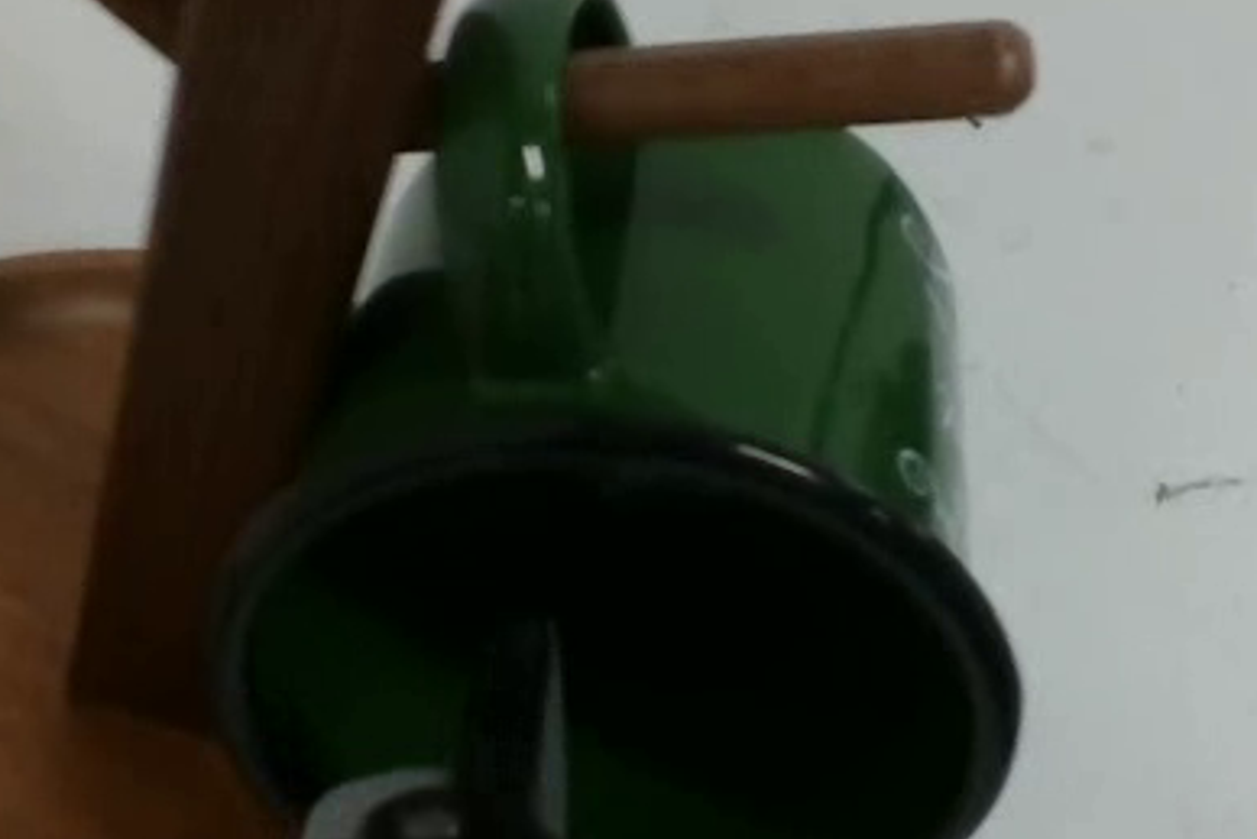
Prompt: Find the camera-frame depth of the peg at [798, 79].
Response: 18.6 cm

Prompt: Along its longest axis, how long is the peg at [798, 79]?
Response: 4.4 cm

